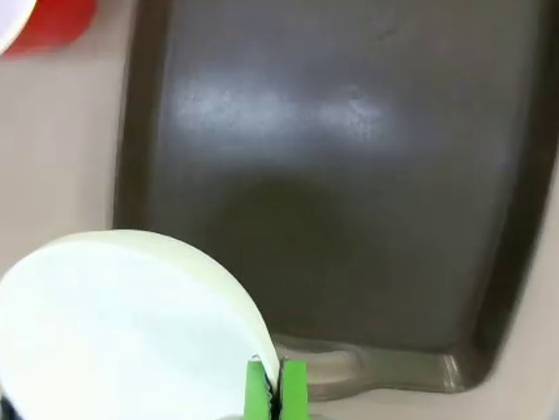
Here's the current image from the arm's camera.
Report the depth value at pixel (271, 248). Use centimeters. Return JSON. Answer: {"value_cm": 33.4}
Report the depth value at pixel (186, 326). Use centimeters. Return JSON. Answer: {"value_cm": 17.7}
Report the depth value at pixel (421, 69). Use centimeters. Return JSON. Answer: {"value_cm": 30.0}
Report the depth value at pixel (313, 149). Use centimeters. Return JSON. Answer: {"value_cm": 31.6}
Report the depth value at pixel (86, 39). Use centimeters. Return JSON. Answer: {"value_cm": 30.3}
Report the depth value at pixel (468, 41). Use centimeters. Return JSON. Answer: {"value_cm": 29.4}
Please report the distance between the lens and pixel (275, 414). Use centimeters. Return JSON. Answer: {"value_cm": 15.2}
